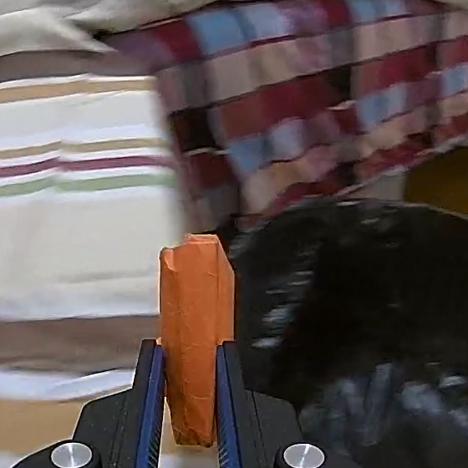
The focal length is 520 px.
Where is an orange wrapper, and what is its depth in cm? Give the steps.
Location: (195, 326)
Endpoints: (196, 235), (196, 445)
Apparent span = 445 − 235 = 210 px
Physical span ≈ 5.1 cm
Depth = focal length × physical span ÷ apparent span = 520 × 5.1 ÷ 210 = 12.6 cm
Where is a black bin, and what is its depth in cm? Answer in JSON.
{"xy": [424, 351], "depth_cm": 37.8}
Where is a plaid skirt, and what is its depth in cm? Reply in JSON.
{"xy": [356, 77], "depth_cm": 74.2}
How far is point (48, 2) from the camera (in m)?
0.49
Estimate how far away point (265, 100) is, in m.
0.66
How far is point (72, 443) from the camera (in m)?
0.08
